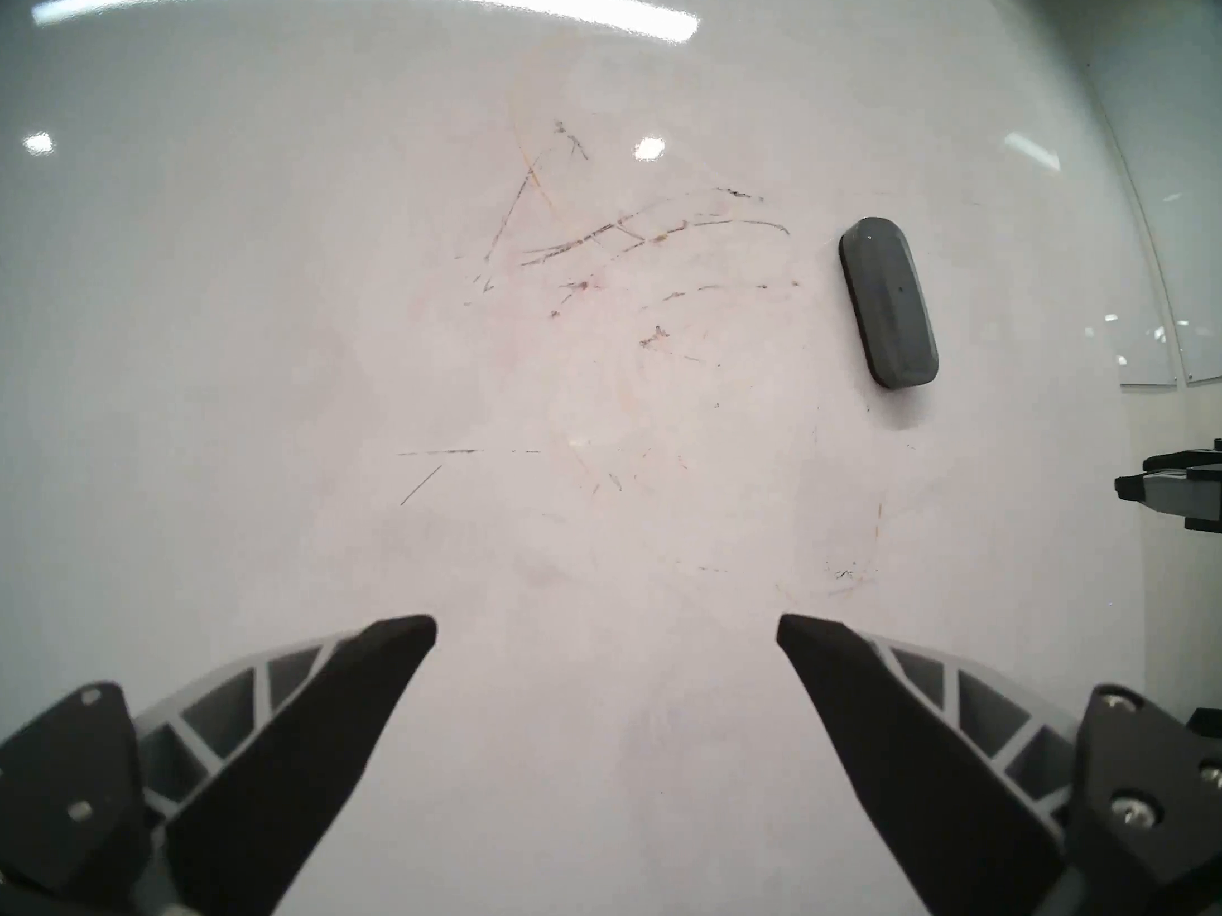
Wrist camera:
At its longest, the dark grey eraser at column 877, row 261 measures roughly 12.4cm.
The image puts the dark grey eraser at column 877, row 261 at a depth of 36.2cm.
